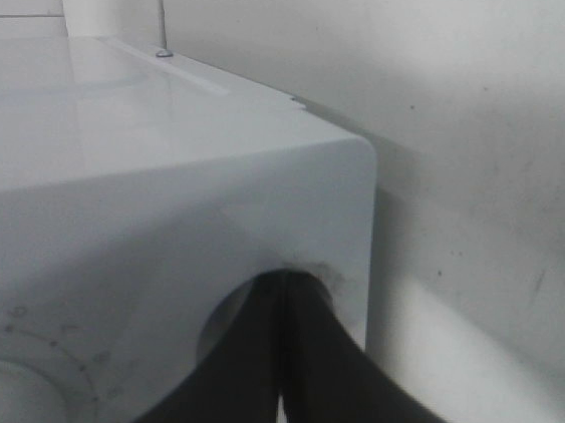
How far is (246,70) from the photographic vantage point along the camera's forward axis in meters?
0.217

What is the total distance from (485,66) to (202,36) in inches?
7.31

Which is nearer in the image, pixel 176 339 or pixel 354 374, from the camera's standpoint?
pixel 354 374

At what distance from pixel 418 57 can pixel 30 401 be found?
0.360 feet

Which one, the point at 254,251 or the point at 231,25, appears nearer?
the point at 254,251

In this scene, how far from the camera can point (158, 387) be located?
0.351 feet

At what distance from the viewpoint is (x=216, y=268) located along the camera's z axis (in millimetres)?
106

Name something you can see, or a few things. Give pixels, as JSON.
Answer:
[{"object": "round control", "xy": [225, 330]}]

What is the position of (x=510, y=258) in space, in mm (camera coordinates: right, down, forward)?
(50, 10, 112)

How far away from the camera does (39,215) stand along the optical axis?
8.8 cm

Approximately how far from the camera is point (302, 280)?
0.115 metres

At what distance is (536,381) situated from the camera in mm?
112

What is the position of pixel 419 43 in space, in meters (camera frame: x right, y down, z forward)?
(0.033, -0.040, 0.119)

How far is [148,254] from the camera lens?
0.098 meters

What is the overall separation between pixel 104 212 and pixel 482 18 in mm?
85

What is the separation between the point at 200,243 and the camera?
4.05 inches

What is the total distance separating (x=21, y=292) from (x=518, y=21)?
10.4 centimetres

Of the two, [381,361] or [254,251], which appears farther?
[381,361]
